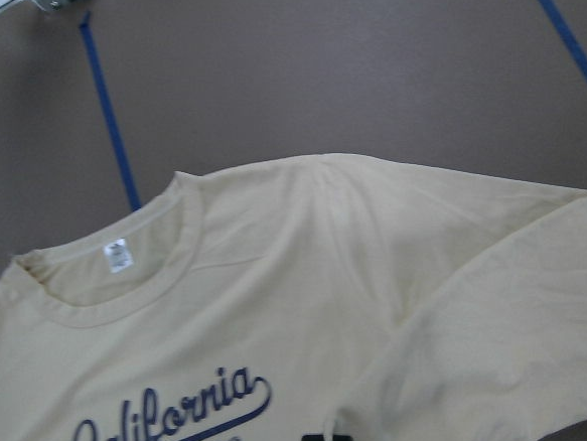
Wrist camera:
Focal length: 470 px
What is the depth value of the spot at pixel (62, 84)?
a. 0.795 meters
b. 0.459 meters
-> b.
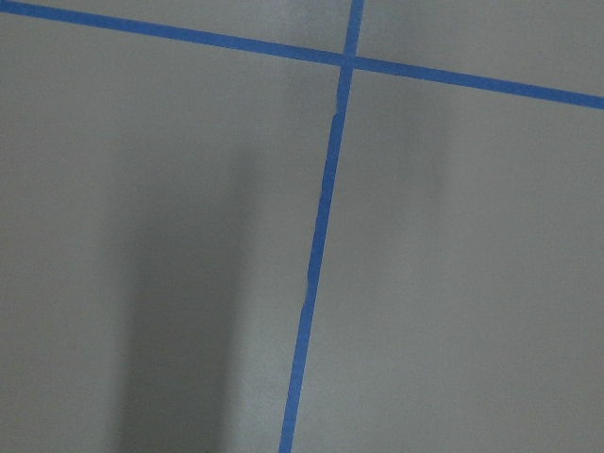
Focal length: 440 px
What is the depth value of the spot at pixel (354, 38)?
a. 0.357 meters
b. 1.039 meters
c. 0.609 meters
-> a.
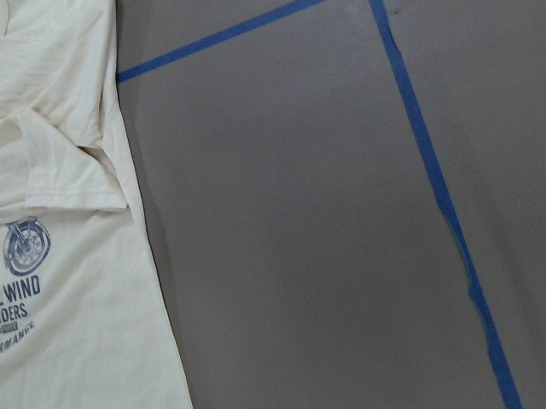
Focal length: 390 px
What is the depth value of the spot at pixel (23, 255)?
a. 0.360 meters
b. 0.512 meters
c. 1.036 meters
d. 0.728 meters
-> a.
